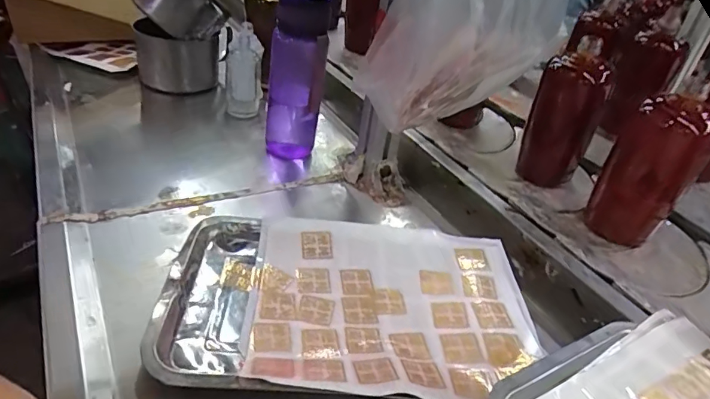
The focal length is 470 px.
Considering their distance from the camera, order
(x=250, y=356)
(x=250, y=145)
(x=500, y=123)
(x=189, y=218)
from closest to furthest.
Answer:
(x=250, y=356) < (x=189, y=218) < (x=250, y=145) < (x=500, y=123)

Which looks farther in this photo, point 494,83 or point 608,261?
point 608,261

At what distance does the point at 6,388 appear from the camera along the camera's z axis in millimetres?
257

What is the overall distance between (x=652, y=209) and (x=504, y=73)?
0.26m

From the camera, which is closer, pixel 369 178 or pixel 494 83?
pixel 494 83

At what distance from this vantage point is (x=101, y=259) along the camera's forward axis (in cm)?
46.4

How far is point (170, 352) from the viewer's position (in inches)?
14.91

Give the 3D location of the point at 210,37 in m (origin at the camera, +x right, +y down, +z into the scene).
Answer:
(-0.224, -0.250, 0.722)

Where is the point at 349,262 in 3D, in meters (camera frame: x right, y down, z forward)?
(-0.006, 0.067, 0.499)

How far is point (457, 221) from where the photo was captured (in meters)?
0.61

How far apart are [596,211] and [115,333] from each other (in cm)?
54.2

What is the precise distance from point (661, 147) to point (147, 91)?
71.9 cm

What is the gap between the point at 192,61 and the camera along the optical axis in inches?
30.62

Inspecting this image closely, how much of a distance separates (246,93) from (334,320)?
444mm

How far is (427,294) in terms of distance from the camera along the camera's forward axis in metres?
0.48

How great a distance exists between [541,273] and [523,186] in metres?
0.15

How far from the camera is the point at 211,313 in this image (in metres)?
0.42

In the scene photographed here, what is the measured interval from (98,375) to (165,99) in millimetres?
530

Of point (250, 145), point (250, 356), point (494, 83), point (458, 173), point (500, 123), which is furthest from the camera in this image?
point (500, 123)

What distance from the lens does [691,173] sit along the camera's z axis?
50.7 cm

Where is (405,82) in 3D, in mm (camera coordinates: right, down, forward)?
(48, -112, 451)

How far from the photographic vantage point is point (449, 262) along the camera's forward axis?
51.0cm

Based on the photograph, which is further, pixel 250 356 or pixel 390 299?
pixel 390 299
